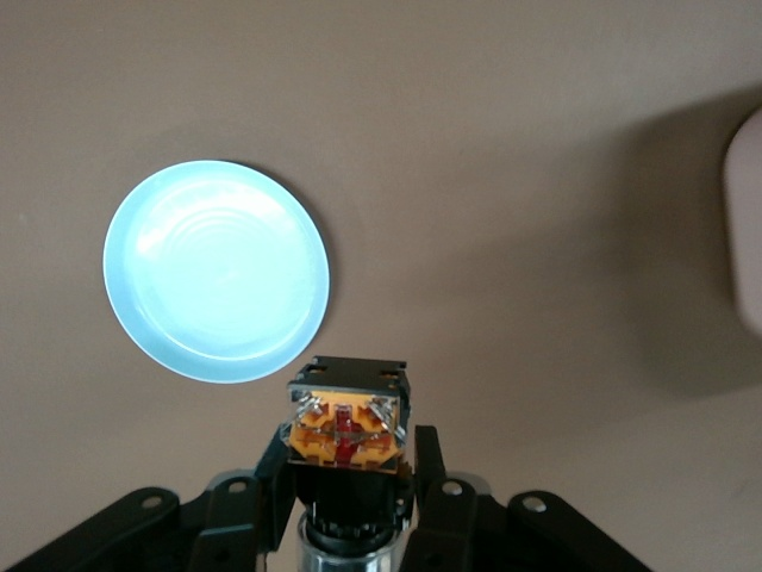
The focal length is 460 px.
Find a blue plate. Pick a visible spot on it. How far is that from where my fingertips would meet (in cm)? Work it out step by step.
Where the fingertips would meet: pixel (355, 465), depth ≈ 16.4 cm
Blue plate: pixel (217, 272), depth ≈ 38.6 cm
Ahead = object depth - fingertip depth = 38.6 - 16.4 = 22.2 cm
Right of the fingertips ≈ -13.0 cm
Down from the fingertips ≈ -7.8 cm
Total distance = √(ahead² + right² + down²) = √(22.2² + (-13.0)² + (-7.8)²) = 26.9 cm
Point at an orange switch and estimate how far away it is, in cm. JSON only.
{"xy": [348, 429], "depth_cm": 12.5}
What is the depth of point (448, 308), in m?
0.401
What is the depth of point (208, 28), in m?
0.349
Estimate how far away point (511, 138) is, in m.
0.368
